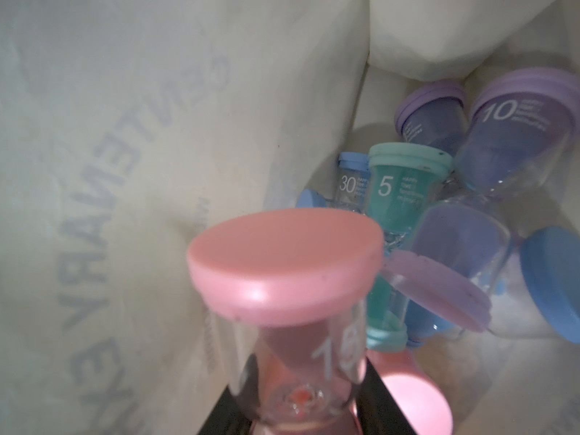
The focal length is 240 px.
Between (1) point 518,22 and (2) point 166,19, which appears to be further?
(1) point 518,22

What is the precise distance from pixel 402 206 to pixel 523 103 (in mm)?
64

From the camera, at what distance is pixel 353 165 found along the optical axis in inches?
6.81

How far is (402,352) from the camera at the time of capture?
0.127 metres

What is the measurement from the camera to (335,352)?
6.1cm

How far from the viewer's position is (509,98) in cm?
10.9

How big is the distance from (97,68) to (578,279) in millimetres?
172

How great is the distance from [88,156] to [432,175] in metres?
0.142

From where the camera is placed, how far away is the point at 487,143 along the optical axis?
0.111 meters

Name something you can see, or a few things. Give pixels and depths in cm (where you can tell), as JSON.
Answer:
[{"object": "purple hourglass", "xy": [521, 124], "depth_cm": 10.5}, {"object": "pink hourglass", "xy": [282, 260]}]

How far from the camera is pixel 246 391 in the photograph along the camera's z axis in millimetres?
63

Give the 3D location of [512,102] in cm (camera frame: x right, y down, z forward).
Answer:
(10.1, -4.9, 10.8)

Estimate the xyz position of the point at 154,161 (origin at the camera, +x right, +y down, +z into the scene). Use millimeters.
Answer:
(-51, -19, 93)

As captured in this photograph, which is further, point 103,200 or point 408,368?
point 408,368

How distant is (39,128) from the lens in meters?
0.063

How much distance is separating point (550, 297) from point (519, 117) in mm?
71

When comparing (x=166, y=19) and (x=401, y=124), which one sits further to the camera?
(x=401, y=124)

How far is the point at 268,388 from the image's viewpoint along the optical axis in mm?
61
